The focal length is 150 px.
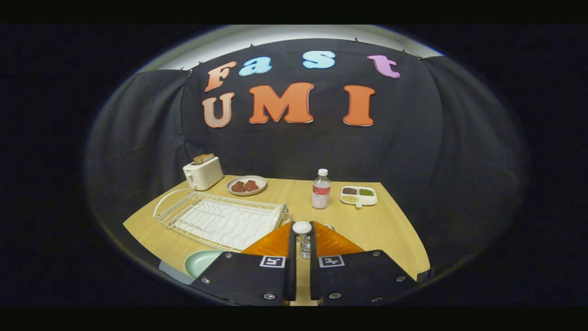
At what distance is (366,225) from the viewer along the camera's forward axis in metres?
0.450

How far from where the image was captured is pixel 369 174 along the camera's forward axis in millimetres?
737

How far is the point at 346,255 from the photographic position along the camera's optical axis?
72mm

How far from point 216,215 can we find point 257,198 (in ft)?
0.653

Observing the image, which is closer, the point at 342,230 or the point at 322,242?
the point at 322,242

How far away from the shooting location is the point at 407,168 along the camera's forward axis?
67.3 cm

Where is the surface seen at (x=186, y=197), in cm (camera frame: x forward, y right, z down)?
(47.0, -44.2, 12.0)

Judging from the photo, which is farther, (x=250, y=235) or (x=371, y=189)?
(x=371, y=189)

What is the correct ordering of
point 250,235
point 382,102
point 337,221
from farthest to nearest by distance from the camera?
point 382,102 → point 337,221 → point 250,235

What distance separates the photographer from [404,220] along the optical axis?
17.26 inches

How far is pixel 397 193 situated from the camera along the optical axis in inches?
29.23

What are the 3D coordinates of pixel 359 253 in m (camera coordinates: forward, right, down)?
(0.071, 0.036, 0.056)

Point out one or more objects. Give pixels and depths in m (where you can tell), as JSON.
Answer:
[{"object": "wooden table", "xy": [376, 229], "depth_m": 0.422}, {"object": "water bottle", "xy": [321, 189]}, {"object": "white toaster", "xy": [202, 173], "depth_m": 0.618}, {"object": "spoon", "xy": [301, 226], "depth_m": 0.122}, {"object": "white wire dish rack", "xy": [220, 222]}, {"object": "pale green plate", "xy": [200, 262], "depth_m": 0.270}]

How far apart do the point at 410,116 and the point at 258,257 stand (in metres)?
0.860

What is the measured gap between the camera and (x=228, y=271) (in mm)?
56

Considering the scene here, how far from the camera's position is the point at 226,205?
53.7 centimetres

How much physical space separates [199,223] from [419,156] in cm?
108.9

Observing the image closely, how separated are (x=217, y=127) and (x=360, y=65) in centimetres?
88.1
